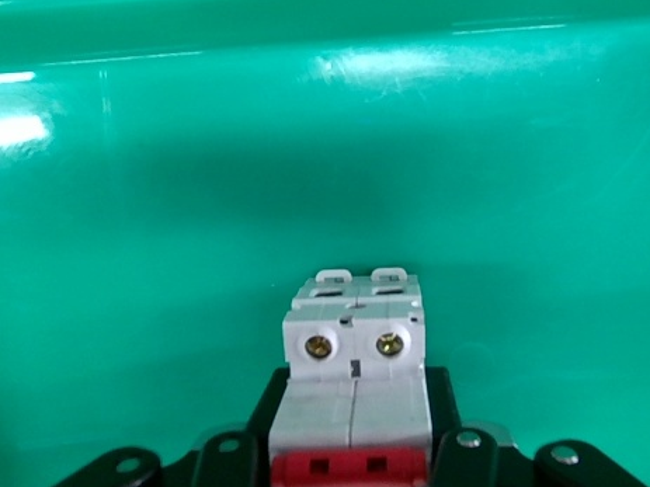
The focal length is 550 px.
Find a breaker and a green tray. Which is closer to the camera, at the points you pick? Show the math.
Breaker: at (351, 428), depth ≈ 12.1 cm
Green tray: at (569, 115), depth ≈ 16.8 cm
Compare the depths: 12.1 < 16.8
Closer to the camera: breaker
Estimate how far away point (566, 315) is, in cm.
18.0
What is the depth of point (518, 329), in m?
0.18
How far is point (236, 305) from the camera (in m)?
0.18
